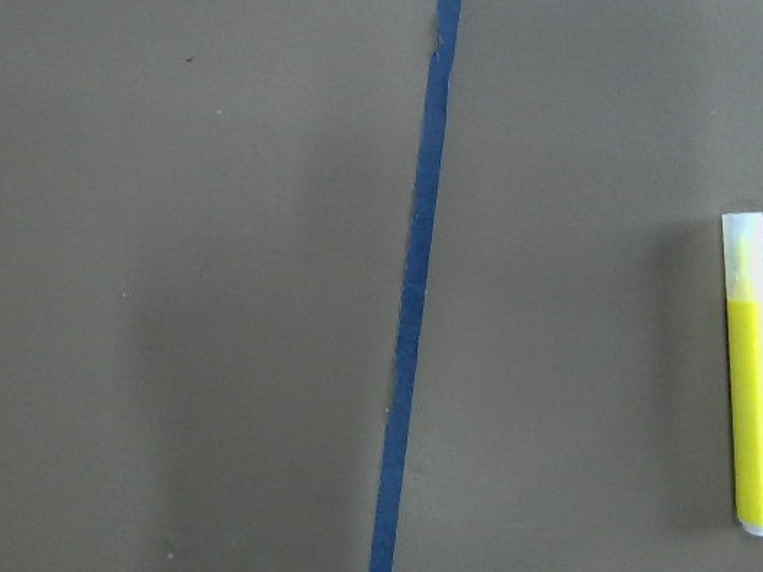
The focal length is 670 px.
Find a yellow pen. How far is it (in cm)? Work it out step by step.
Location: (743, 229)
Edge pixels: (742, 213), (758, 535)
Size in the image = √((758 - 742)² + (535 - 213)²) = 322 px
Actual size ≈ 13.5 cm
Distance = focal length · actual size / size in the image = 670 · 13.5 / 322 = 28.1 cm
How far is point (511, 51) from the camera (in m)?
0.286
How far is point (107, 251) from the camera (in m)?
0.295
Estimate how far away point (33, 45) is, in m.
0.296
